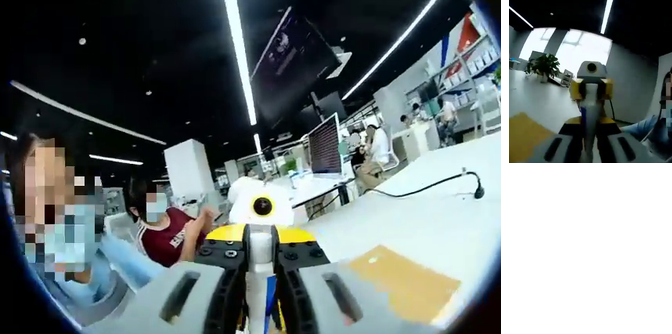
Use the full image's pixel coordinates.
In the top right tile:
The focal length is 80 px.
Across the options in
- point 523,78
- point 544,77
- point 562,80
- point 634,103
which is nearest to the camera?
point 523,78

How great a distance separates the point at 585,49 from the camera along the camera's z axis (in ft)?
7.984

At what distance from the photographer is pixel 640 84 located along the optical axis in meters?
2.274

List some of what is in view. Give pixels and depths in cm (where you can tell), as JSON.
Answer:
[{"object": "blue sleeve", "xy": [650, 128]}, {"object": "small yellow board", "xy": [515, 134]}, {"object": "potted plant", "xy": [545, 66], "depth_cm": 75.5}, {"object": "white table", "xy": [536, 100], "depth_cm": 33.4}]

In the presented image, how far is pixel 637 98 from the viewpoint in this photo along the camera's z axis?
2.270 meters

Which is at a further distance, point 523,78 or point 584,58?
point 584,58

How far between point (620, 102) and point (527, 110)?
8.252ft

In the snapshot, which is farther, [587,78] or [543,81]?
[543,81]

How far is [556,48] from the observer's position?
7.774ft

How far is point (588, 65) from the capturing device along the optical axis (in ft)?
0.659

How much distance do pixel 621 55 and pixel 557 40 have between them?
95.89 inches

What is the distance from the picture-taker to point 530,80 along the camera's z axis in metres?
0.606

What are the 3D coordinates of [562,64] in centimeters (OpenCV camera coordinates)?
(-98.2, -60.3, 243.6)

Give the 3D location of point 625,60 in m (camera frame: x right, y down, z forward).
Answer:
(1.239, -0.724, 2.338)

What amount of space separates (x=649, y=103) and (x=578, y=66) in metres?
3.114

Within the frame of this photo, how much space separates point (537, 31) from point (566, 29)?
165.1 centimetres

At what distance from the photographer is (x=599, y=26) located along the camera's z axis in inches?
85.14

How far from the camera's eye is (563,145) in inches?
1.76
